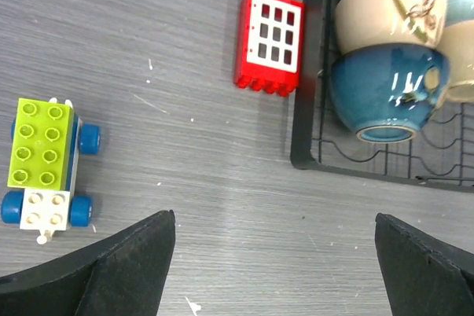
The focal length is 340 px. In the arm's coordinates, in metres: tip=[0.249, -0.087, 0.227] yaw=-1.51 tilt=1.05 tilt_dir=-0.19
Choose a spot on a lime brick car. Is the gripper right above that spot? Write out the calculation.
Lime brick car: pixel (44, 162)
Going straight down, the gripper lands at: (193, 221)
Offset right in the picture ~ -0.118 m
Offset up in the picture ~ 0.041 m
Picture right, in the arm's axes = (cos(yaw), sin(yaw)) = (cos(-1.51), sin(-1.51)) = (0.061, -0.998)
Picture up, in the arm's axes = (-sin(yaw), cos(yaw)) = (0.998, 0.061)
Move = offset right * picture right + offset up * picture up = -0.118 * (0.061, -0.998) + 0.041 * (0.998, 0.061) = (0.034, 0.120) m
Target = tip + move = (0.249, -0.087) + (0.034, 0.120) = (0.283, 0.033) m
Distance to move = sqrt(0.034**2 + 0.120**2) = 0.125 m
Lined up (within 0.02 m)? 0.125 >= 0.02, so no
